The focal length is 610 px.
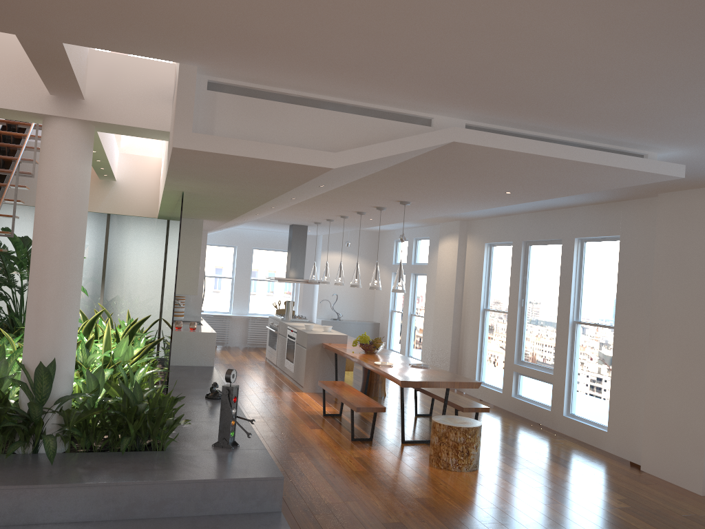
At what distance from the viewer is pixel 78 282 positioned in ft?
13.6

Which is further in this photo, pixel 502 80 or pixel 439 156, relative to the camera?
pixel 439 156

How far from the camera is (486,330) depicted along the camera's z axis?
362 inches

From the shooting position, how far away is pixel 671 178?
4.31 m

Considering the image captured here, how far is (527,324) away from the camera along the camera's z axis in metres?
8.24

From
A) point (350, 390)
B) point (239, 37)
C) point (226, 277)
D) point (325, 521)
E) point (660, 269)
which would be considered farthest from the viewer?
point (226, 277)

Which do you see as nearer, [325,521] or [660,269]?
[325,521]

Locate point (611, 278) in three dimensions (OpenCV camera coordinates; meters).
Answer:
(2.91, 0.16, 6.86)

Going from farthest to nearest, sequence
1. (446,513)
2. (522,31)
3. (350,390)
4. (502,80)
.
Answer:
(350,390)
(446,513)
(502,80)
(522,31)

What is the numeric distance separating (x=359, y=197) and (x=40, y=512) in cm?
418

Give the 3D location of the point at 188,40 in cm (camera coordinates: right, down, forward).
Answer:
(-76, -104, 284)

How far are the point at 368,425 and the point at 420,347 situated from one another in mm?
4525

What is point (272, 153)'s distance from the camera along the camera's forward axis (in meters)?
3.33

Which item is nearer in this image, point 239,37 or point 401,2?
point 401,2

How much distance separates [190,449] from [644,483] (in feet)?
13.3

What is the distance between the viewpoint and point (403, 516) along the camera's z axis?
14.2 feet

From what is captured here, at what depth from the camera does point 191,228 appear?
25.9 feet

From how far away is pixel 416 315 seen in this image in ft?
37.9

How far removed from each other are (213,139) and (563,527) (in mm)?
3554

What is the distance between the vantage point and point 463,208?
6826 millimetres

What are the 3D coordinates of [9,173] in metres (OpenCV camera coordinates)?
(-3.58, -0.95, 6.38)

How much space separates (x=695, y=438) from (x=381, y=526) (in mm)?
3117

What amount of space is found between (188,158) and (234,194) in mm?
1539
